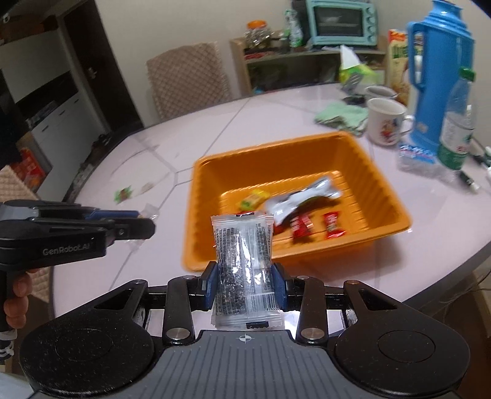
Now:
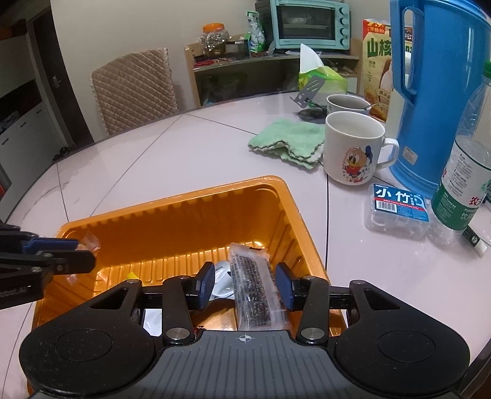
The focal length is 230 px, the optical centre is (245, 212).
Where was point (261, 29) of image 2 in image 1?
[299, 26]
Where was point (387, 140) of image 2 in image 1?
[407, 116]
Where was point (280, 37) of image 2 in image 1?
[317, 34]
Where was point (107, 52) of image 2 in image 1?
[157, 44]
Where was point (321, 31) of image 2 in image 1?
[352, 29]
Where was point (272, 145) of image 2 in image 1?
[331, 120]
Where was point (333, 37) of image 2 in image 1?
[362, 34]
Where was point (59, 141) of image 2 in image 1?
[97, 129]
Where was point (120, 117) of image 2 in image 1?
[175, 101]
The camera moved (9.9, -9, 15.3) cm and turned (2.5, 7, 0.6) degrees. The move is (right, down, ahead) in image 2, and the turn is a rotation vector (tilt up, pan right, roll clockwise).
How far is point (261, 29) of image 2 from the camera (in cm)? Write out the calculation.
In image 1: (299, 26)
Lens distortion: too large to triangulate
Depth ≈ 92.5 cm
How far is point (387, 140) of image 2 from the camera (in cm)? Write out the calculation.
In image 1: (407, 116)
Lens distortion: too large to triangulate
Depth ≈ 25.0 cm
